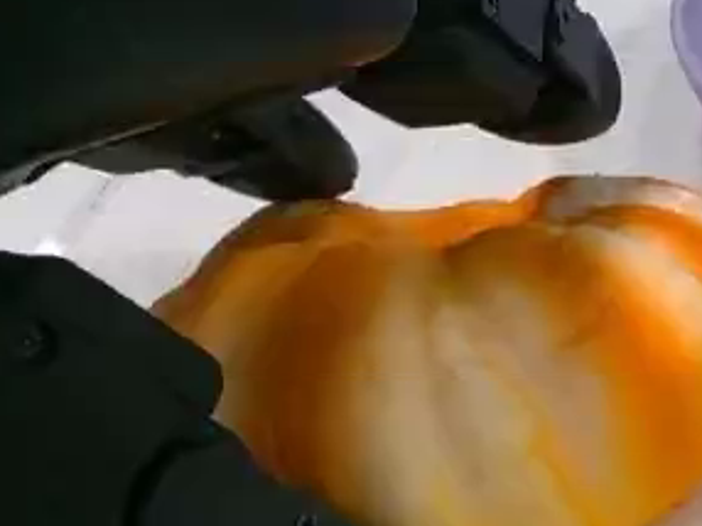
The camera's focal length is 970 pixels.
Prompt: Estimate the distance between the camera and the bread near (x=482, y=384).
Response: approximately 13.1 centimetres

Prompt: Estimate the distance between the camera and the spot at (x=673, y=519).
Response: approximately 14.3 centimetres

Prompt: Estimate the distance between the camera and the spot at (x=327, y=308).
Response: approximately 13.5 centimetres

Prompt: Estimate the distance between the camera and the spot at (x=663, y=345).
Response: approximately 13.3 centimetres

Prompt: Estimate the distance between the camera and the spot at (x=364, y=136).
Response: approximately 26.7 centimetres

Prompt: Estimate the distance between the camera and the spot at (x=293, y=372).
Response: approximately 13.4 centimetres

